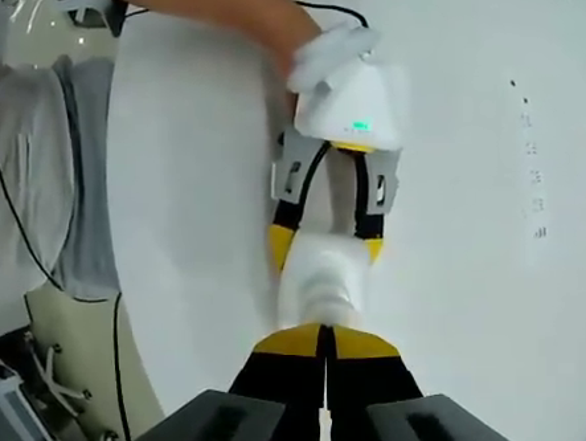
Q1. Report the depth value at the spot at pixel (x=164, y=209). Use a full sentence.
A1. Along the camera's viewing axis, the spot at pixel (x=164, y=209) is 0.317m out.

Q2. Depth to the spot at pixel (x=248, y=27), please. Use a full sentence.
A2. Looking through the camera, the spot at pixel (x=248, y=27) is about 0.202m away.

Q3. Length of the straight line joining the spot at pixel (x=248, y=27) and the spot at pixel (x=95, y=70)? Use a full sentence.
A3. The real-world distance between the spot at pixel (x=248, y=27) and the spot at pixel (x=95, y=70) is approximately 0.317m.

Q4. I'd like the distance from the camera to the spot at pixel (x=488, y=239). Tell me briefly.
A4. The spot at pixel (x=488, y=239) is at a depth of 0.302m.

Q5. What is the depth value of the spot at pixel (x=183, y=196)? Use a full sentence.
A5. From the lens, the spot at pixel (x=183, y=196) is about 0.315m away.

Q6. So how far away from us is the spot at pixel (x=244, y=129) in this picture? Use a full sentence.
A6. The camera is separated from the spot at pixel (x=244, y=129) by 0.308m.

Q7. Estimate depth: the spot at pixel (x=95, y=70). Use a full sentence.
A7. The spot at pixel (x=95, y=70) lies at roughly 0.323m from the camera.

Q8. how far apart the spot at pixel (x=244, y=129) and the spot at pixel (x=164, y=209)
Use a full sentence.
A8. Between the spot at pixel (x=244, y=129) and the spot at pixel (x=164, y=209), the distance is 0.137m.

